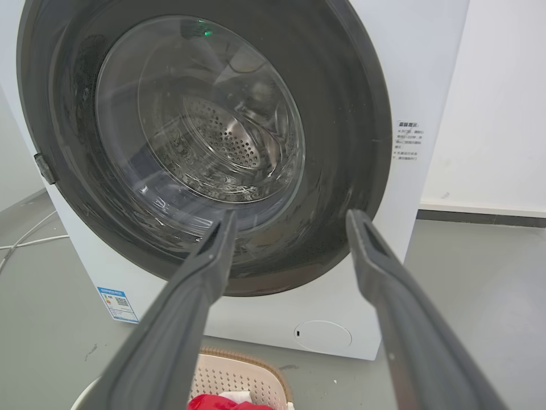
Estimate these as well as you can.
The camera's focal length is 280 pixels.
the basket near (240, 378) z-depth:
51 cm.
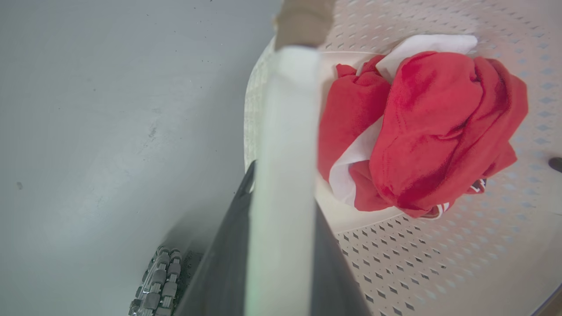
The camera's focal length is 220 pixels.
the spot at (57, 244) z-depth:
22 cm.
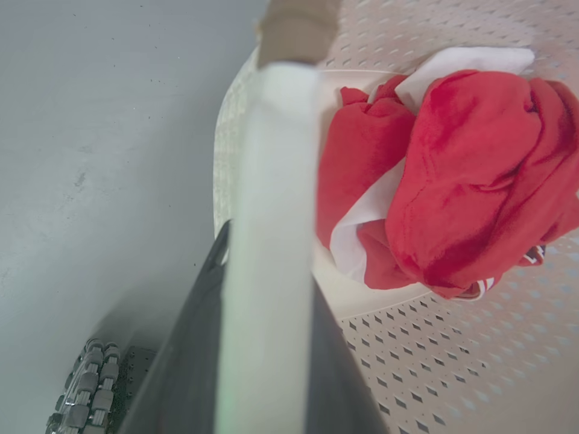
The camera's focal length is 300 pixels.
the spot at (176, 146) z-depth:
23 cm.
